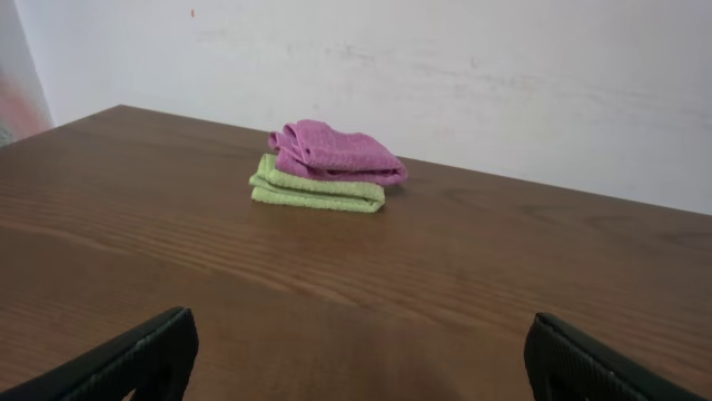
Measure longest side of the purple towel. A rough figure will do.
17 cm

Tell me how far it is between the purple towel at (325, 155) and the cloth at (283, 188). A rough figure will do.
7 cm

